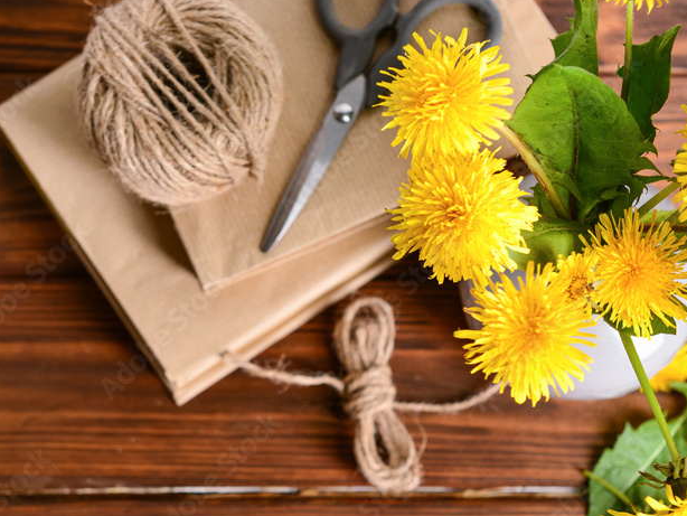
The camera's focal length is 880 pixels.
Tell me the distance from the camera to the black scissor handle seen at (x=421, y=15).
Its depth is about 35.6cm.

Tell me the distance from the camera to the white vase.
Its depth is about 32.0cm.

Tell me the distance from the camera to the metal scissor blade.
Its depth is about 35.7cm.

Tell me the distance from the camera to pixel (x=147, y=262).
Its depth is about 37.6cm.

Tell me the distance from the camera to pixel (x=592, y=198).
Its depth is about 25.5cm.

